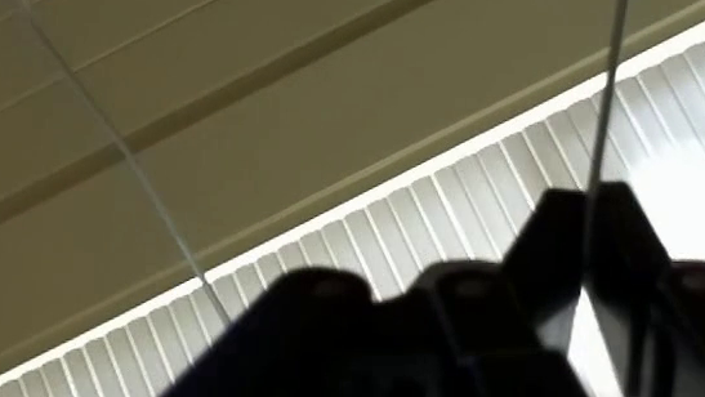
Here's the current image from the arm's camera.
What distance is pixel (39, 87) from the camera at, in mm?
914 millimeters
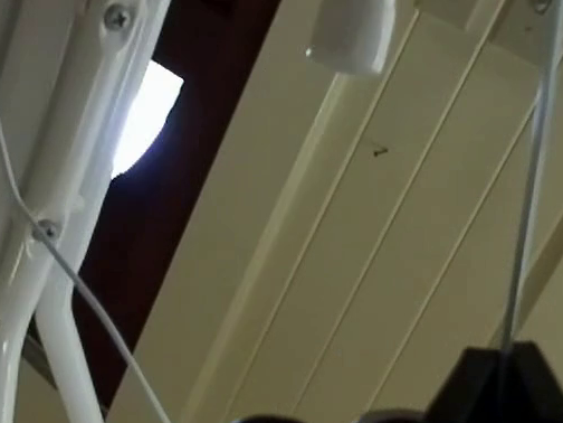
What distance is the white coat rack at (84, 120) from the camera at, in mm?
301 millimeters
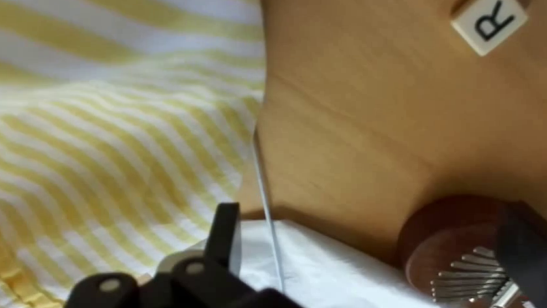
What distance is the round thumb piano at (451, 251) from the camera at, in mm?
199 millimeters
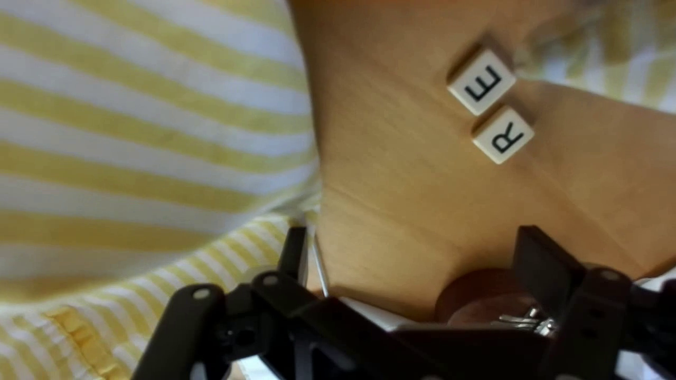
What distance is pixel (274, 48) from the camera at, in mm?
126 millimeters
